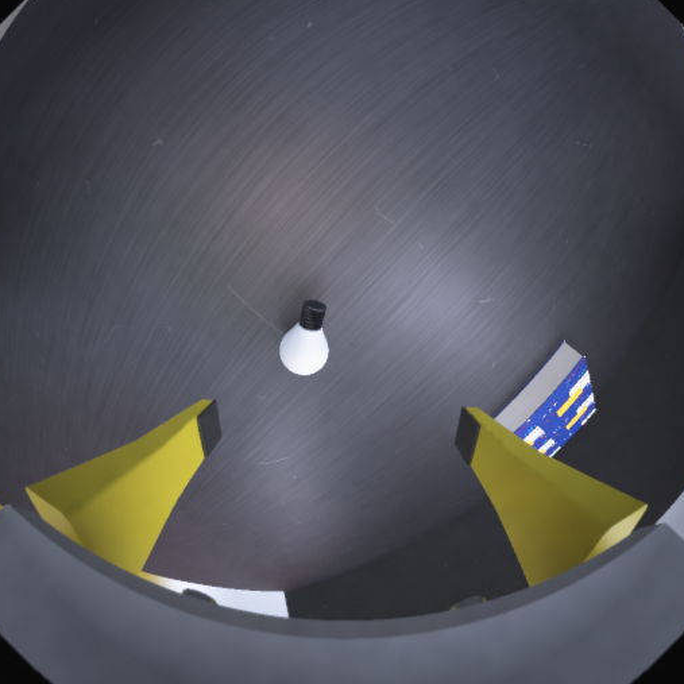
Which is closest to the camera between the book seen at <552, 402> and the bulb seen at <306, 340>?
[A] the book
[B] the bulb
B
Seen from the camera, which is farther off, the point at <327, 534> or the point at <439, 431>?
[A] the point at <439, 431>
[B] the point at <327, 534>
B
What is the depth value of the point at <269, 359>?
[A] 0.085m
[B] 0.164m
B
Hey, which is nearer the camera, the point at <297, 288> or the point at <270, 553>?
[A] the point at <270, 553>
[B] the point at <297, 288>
B
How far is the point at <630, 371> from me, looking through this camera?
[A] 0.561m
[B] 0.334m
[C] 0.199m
B
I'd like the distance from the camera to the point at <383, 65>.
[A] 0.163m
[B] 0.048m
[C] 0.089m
C
